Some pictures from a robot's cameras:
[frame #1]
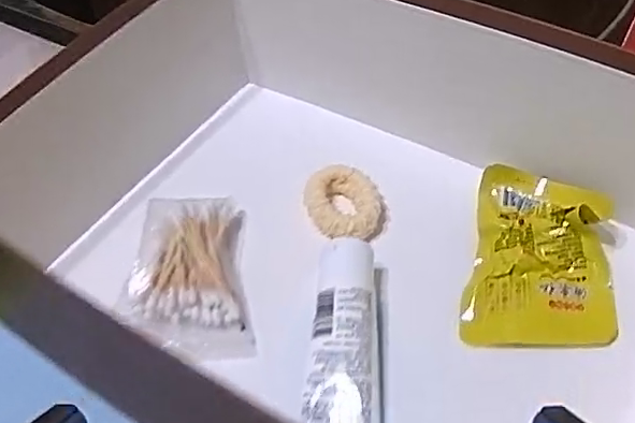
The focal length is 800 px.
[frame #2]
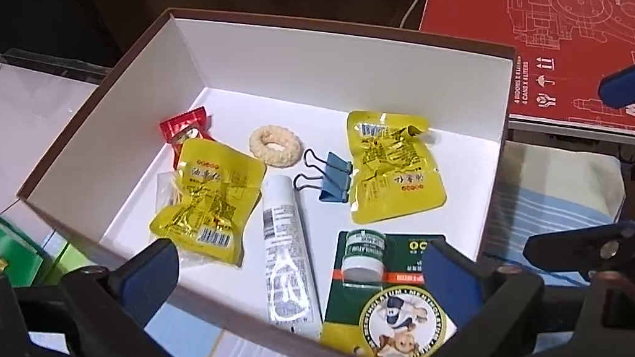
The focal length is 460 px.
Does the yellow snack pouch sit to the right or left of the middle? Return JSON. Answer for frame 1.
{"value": "right"}
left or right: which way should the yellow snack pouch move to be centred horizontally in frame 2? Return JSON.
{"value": "right"}
